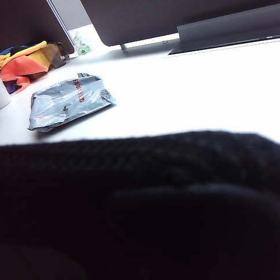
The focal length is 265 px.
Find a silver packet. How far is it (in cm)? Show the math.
Location: (69, 99)
Opposite edges: (29, 117), (104, 85)
Size in the image = √((104 - 29)² + (117 - 85)²) = 82 px
Physical size ≈ 20.8 cm
Depth = focal length × physical size / size in the image = 265 × 20.8 / 82 = 67.2 cm
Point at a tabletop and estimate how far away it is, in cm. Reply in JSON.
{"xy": [230, 94], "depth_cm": 53.1}
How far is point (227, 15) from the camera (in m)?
0.787
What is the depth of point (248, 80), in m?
0.550
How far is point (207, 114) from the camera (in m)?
0.500
